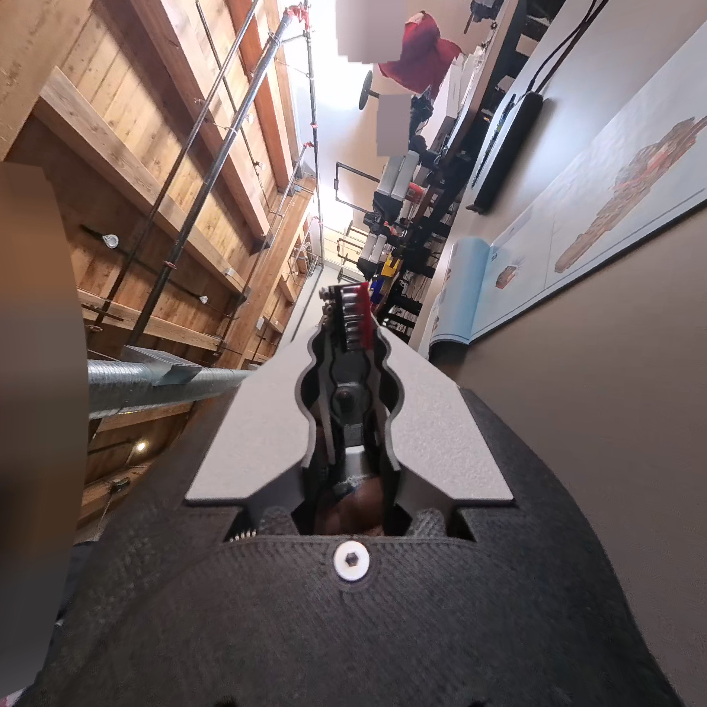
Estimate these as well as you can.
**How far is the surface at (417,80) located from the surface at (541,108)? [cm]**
Close to 254.3 cm.

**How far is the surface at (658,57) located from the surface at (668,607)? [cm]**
Close to 29.2 cm.

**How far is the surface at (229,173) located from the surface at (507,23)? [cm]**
Close to 418.2 cm.

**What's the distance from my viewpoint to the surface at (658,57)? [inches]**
Around 7.3 in.

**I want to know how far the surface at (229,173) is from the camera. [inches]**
It's roughly 166.5 in from the lens.

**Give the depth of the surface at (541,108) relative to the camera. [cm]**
The surface at (541,108) sits about 35.7 cm away.

